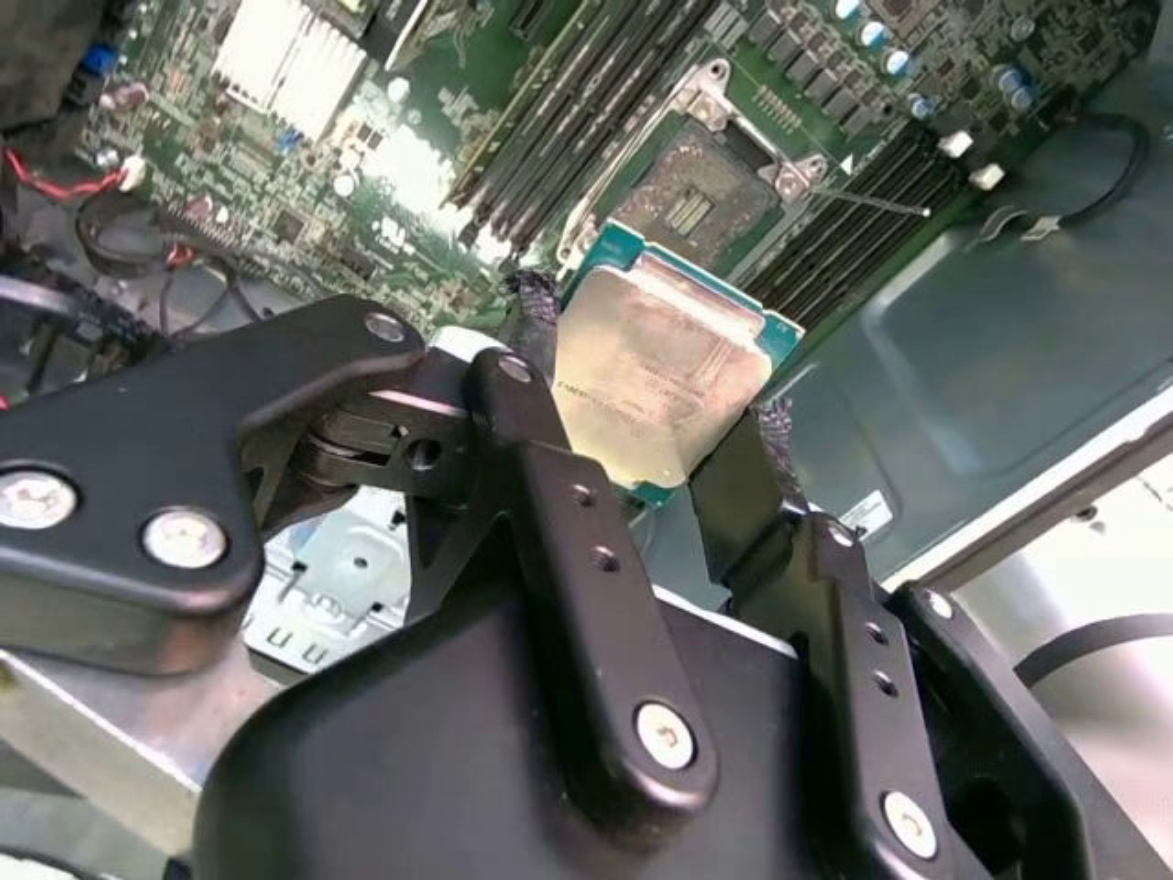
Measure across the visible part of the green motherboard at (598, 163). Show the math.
Real size ≈ 38.0 cm
Edge pixels: (94, 163), (1018, 163)
Apparent size = 1018 - 94 = 924 px
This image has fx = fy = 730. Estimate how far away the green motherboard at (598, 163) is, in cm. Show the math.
Depth = focal length · real size / apparent size = 730 · 38.0 / 924 = 30.0 cm
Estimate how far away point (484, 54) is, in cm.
27.6
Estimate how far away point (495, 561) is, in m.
0.09
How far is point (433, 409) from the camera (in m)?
0.10
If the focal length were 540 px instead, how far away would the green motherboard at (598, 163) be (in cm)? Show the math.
Depth = focal length · real size / apparent size = 540 · 38.0 / 924 = 22.2 cm
